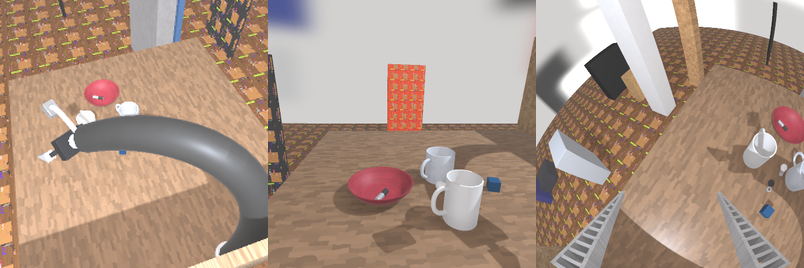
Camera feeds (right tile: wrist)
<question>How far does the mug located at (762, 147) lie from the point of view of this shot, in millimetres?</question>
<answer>Maybe 338 mm.</answer>
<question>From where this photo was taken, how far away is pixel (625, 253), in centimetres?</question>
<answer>Around 29.1 cm.</answer>
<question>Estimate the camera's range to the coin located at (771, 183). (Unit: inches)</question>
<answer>11.7 in, roughly.</answer>
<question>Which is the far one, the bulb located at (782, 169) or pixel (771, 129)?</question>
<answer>That's pixel (771, 129).</answer>
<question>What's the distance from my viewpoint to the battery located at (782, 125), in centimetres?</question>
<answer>Somewhere near 35.7 cm.</answer>
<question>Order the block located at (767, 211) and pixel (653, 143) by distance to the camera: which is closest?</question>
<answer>The block located at (767, 211), by the look of it.</answer>
